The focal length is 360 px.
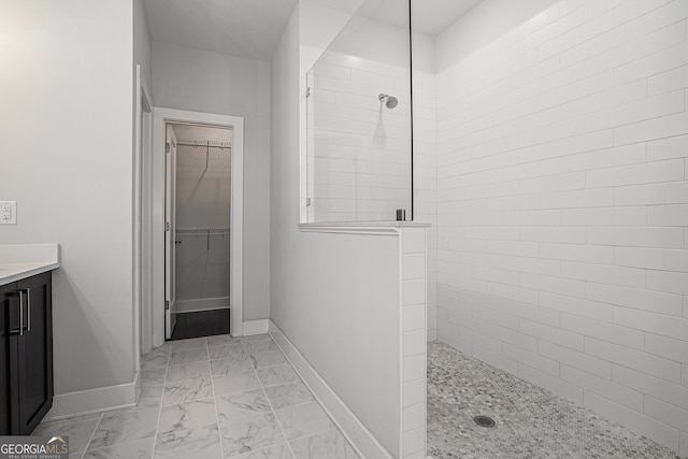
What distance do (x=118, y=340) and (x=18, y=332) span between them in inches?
22.7

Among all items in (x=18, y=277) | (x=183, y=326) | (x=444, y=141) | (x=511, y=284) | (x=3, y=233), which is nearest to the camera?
(x=18, y=277)

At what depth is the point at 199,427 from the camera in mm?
1817

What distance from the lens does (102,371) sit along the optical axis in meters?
1.99

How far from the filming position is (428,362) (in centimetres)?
261

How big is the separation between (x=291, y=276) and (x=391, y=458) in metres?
1.53

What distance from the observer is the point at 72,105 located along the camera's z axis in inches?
76.1

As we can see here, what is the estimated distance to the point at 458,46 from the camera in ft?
9.41

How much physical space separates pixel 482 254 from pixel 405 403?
1655 millimetres

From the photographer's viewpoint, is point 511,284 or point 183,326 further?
point 183,326

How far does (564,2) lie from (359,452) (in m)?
2.63

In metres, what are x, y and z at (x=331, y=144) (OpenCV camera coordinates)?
(-0.07, -0.47, 1.98)

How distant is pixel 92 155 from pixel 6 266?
686 millimetres

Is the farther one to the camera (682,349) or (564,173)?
(564,173)

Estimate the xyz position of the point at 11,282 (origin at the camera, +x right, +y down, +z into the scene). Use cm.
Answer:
(-133, 21, 142)

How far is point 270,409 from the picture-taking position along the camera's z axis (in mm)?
1996

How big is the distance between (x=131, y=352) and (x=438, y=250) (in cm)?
235

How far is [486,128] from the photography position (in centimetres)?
265

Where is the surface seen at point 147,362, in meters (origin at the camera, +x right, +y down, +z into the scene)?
(-1.46, 0.99, 2.66)

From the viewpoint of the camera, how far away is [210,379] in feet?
7.77

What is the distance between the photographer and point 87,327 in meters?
1.95

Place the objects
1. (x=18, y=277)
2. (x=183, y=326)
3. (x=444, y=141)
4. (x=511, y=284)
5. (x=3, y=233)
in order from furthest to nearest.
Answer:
(x=183, y=326) > (x=444, y=141) > (x=511, y=284) > (x=3, y=233) > (x=18, y=277)

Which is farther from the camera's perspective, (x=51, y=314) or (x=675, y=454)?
(x=51, y=314)
